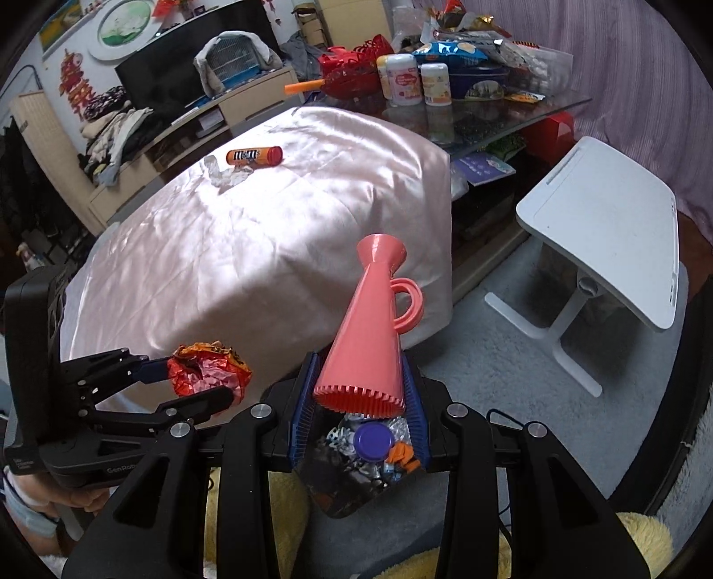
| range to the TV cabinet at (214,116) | 119.4 centimeters. |
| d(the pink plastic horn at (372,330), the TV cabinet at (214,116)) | 171.6 centimeters. |
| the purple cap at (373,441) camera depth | 43.3 centimeters. |
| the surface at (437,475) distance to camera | 40.5 centimeters. |
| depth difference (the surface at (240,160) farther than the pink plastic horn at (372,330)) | 25.9 centimeters. |
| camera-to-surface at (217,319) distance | 23.8 centimeters. |
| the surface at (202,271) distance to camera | 26.2 centimeters. |
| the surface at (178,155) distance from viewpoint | 125.0 centimeters. |
